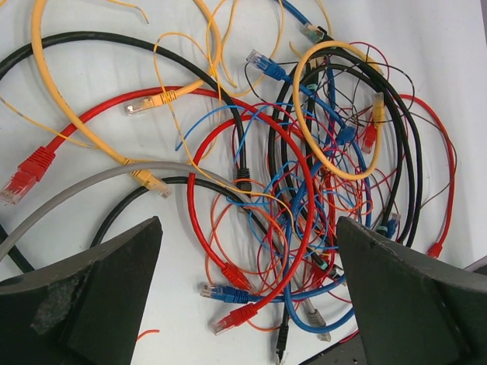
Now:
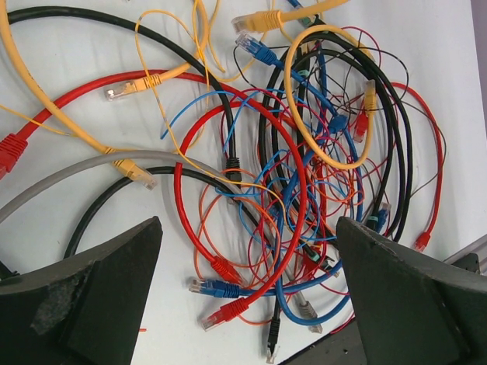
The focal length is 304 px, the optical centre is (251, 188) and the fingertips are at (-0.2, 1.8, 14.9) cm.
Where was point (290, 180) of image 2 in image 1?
[299, 190]
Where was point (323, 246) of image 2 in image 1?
[331, 255]
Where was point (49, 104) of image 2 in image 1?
[75, 119]
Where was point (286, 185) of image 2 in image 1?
[295, 194]
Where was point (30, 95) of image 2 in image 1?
[58, 111]
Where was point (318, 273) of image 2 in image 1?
[327, 281]
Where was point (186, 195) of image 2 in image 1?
[198, 203]
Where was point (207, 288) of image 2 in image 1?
[218, 293]
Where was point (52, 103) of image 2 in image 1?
[77, 118]
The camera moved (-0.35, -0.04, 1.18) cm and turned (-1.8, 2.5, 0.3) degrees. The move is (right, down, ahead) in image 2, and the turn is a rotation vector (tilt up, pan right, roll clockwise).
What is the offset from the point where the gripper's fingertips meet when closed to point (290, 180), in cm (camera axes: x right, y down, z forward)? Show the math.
Same point in image 1: (299, 190)
Lens distortion: small
Corrected for the turn = (299, 190) rotated by (1.8, -2.5, -0.3) degrees = (285, 180)
Disparity in x = 285 − 290 = -5 px, too small to triangulate
Estimated depth ≈ 28.1 cm
Right of the camera = (x − centre x) × depth / focal length = (290 − 251) × 28.1 / 304 = 3.6 cm
Down from the camera = (y − centre y) × depth / focal length = (180 − 188) × 28.1 / 304 = -0.7 cm
From the fingertips = (right, down, depth) − fingertips = (3.6, -0.7, 28.1) − (-0.2, 1.8, 14.9) = (3.8, -2.5, 13.2) cm
Between the fingers? no
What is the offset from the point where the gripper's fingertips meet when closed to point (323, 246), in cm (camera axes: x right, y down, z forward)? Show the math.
Same point in image 1: (331, 255)
Lens distortion: small
Corrected for the turn = (331, 255) rotated by (1.8, -2.5, -0.3) degrees = (317, 244)
Disparity in x = 317 − 323 = -6 px, too small to triangulate
Estimated depth ≈ 31.2 cm
Right of the camera = (x − centre x) × depth / focal length = (323 − 251) × 31.2 / 304 = 7.4 cm
Down from the camera = (y − centre y) × depth / focal length = (246 − 188) × 31.2 / 304 = 6.0 cm
From the fingertips = (right, down, depth) − fingertips = (7.4, 6.0, 31.2) − (-0.2, 1.8, 14.9) = (7.6, 4.2, 16.3) cm
Between the fingers? no
